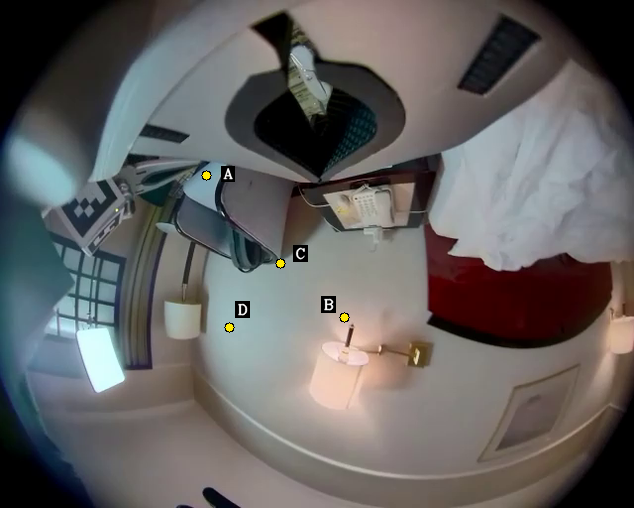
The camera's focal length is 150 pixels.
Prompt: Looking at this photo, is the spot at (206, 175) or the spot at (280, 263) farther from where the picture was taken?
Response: The spot at (280, 263).

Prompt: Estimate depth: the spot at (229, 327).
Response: Approx. 124.9 centimeters.

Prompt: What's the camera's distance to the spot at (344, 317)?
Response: Approx. 84.1 centimeters.

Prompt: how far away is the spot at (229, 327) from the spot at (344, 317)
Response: Approx. 115.6 centimeters.

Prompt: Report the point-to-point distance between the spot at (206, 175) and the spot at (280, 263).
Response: Approx. 78.5 centimeters.

